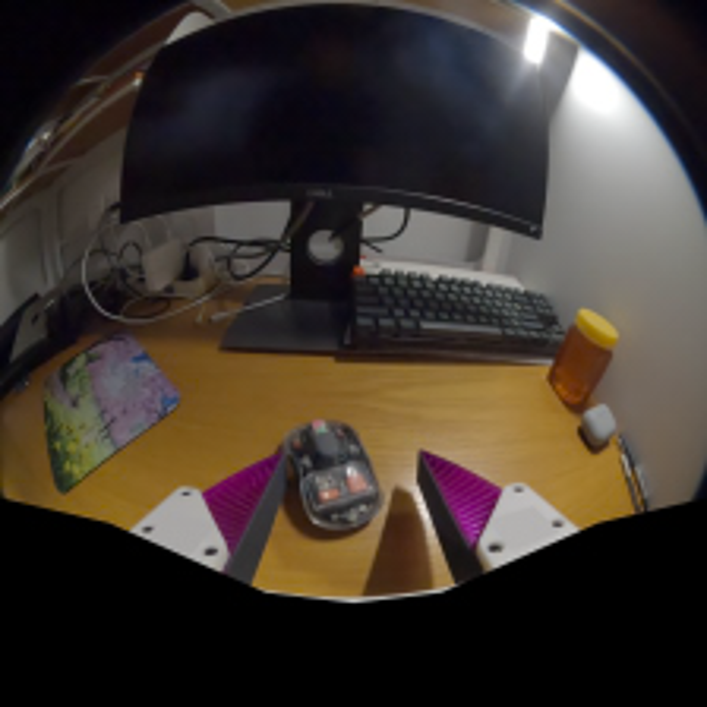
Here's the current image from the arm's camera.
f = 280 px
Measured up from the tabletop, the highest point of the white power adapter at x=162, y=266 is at 0.107 m.
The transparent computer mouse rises 0.038 m from the tabletop.
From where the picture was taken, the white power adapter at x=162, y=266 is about 0.387 m away.
